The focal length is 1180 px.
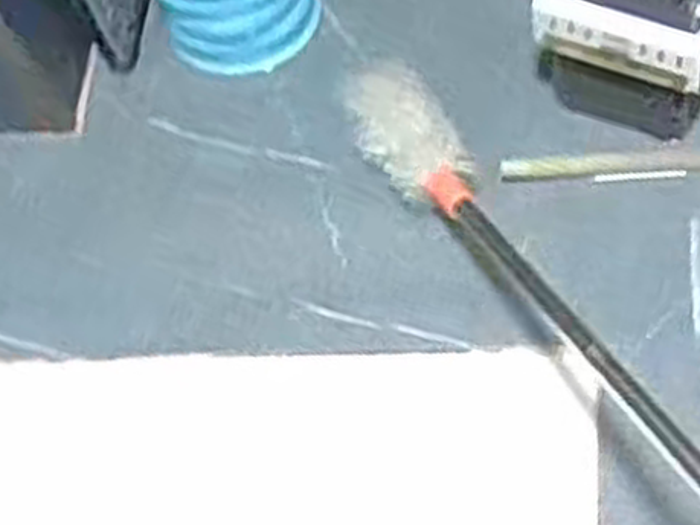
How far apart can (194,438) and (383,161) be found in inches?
9.64

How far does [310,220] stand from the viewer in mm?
914

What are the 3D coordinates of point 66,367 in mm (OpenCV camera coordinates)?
(-198, 78, 913)

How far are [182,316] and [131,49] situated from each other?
23.7 cm

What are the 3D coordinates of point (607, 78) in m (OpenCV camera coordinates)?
(0.192, -0.138, 0.878)

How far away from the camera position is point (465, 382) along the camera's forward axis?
844 mm

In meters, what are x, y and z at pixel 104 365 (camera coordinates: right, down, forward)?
(-0.171, 0.077, 0.909)

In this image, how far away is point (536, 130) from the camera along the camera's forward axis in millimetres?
1034

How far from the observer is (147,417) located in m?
0.901

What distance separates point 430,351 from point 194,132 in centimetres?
27.7

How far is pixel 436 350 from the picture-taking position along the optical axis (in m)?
0.853

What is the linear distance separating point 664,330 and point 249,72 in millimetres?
410

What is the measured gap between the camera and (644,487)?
2.521 ft

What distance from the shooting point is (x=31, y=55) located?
94.1 cm

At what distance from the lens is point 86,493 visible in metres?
0.898

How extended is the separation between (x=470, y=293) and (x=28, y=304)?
1.078 feet

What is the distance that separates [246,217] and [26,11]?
0.202m

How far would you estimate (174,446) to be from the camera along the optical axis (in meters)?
0.892
